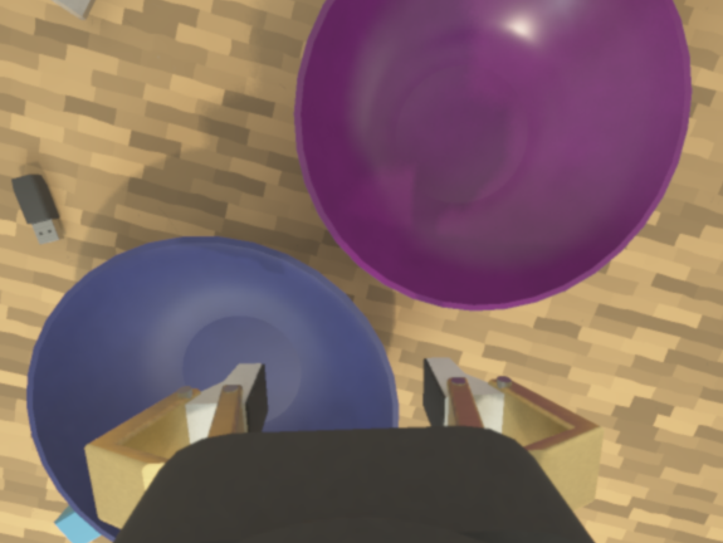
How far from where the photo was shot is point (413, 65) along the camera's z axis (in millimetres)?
194

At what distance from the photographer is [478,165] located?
0.679ft

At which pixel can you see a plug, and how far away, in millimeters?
(38, 206), 194 millimeters

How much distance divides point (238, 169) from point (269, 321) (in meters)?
0.091

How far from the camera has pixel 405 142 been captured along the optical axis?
0.203m

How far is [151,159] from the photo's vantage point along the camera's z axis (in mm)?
202

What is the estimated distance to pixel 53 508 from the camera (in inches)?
9.61

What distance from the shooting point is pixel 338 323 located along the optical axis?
0.202 metres

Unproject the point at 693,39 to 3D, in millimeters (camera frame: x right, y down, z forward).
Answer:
(179, -125, 203)

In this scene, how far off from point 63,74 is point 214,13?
0.293ft

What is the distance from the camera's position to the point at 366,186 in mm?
197

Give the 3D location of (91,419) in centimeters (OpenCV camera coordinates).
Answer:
(-14.9, 8.1, 19.9)

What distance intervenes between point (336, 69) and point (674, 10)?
14.4 cm

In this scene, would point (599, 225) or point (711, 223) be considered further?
point (711, 223)

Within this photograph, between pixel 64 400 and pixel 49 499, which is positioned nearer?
pixel 64 400

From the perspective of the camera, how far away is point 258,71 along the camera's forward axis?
19.5 centimetres

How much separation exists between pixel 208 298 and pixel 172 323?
0.088 ft

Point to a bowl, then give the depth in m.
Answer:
[198, 340], 0.220 m
